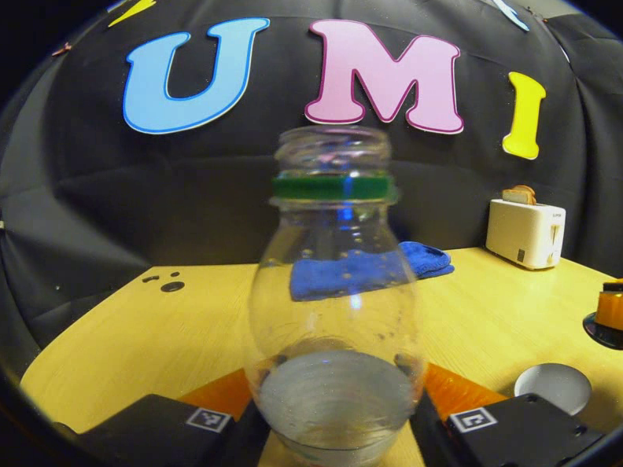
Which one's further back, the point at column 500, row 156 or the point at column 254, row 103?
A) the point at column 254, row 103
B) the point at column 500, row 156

B)

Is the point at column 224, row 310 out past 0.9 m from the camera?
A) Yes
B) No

B)

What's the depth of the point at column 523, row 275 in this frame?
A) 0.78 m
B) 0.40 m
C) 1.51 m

B)

